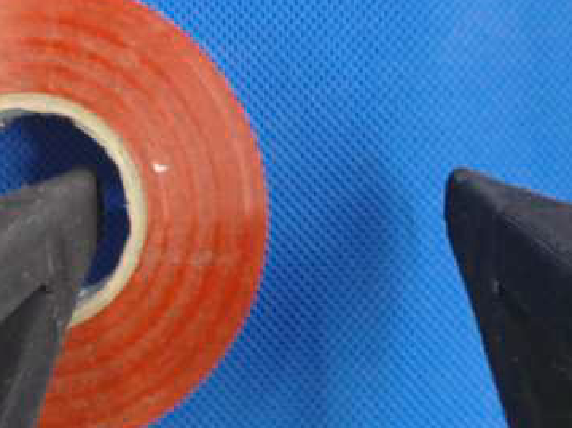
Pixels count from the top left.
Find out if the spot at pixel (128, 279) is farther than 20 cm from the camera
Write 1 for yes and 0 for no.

0

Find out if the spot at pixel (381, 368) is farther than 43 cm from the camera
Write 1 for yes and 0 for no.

0

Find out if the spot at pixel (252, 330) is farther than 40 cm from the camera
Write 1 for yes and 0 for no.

0

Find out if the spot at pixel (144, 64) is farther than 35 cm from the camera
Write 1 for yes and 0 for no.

0

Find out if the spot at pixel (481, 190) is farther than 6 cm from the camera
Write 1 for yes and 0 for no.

1

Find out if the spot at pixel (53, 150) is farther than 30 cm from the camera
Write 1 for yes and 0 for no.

0

